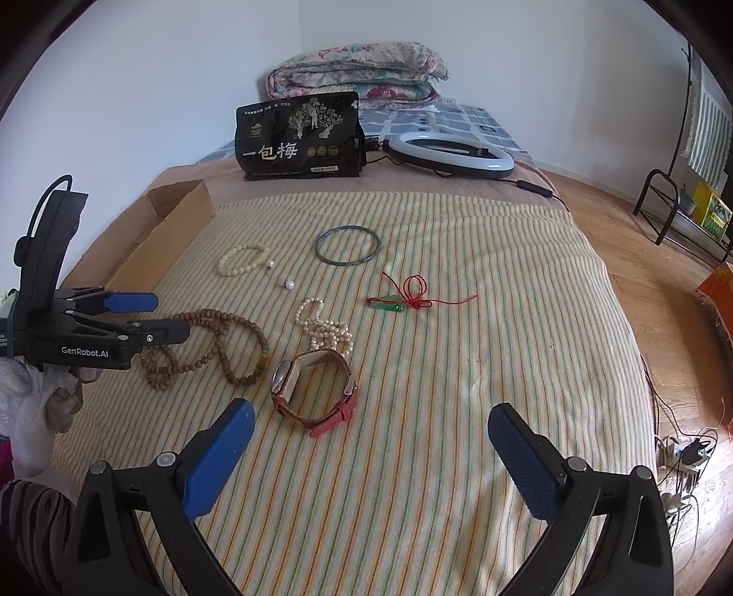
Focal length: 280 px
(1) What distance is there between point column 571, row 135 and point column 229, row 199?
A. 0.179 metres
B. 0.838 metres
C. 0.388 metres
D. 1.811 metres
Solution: D
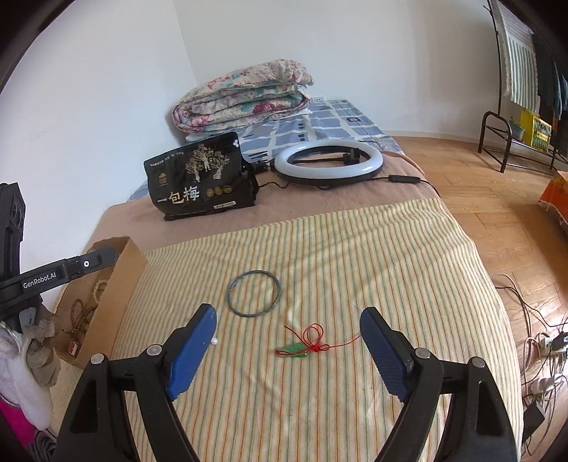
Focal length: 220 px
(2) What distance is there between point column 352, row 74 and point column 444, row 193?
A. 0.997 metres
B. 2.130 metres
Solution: A
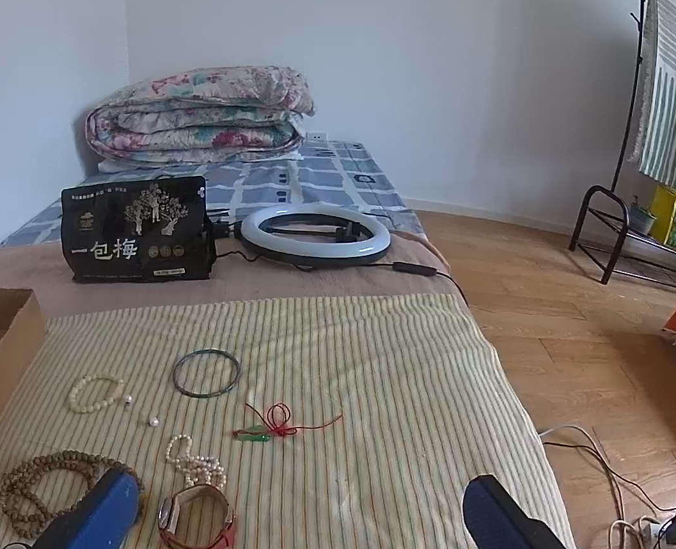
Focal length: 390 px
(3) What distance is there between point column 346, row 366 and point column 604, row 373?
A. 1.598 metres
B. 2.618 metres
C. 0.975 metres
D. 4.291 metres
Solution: C
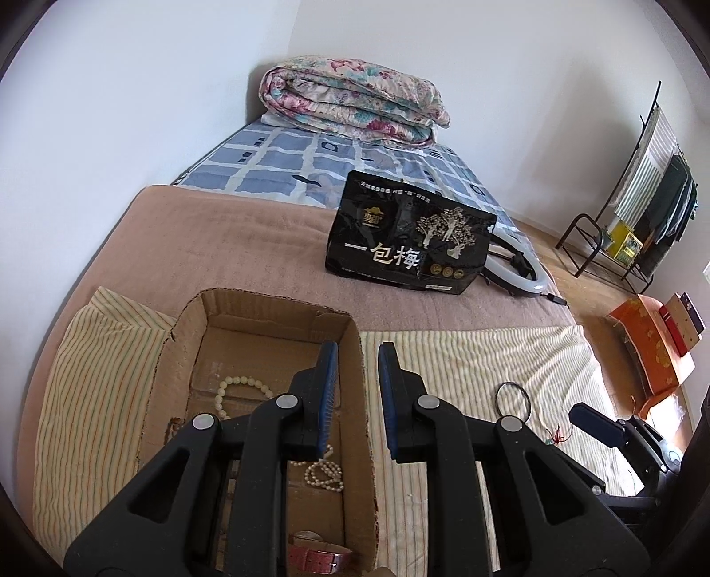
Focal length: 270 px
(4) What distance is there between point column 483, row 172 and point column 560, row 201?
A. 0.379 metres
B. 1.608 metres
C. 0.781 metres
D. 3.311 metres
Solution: C
